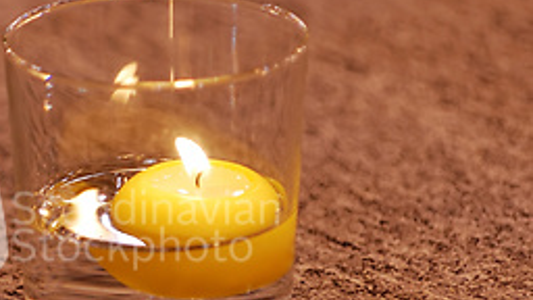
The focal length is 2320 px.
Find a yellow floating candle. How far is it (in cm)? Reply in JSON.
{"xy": [198, 230], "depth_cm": 59.6}
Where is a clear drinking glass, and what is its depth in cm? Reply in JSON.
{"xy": [159, 169], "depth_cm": 62.2}
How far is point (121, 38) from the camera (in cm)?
65.5
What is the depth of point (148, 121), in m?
0.61
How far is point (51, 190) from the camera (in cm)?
63.0
